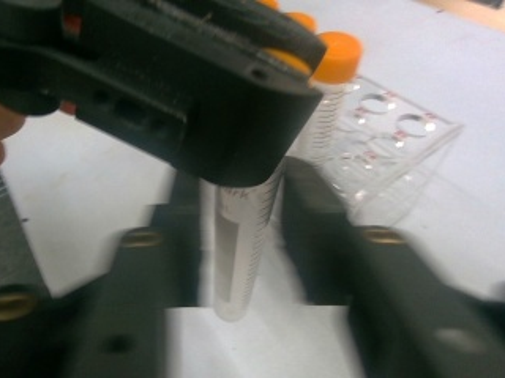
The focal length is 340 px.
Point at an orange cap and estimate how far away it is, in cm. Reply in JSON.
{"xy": [336, 68], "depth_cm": 12.9}
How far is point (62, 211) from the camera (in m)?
0.240
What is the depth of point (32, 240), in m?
0.227
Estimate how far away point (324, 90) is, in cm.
13.8
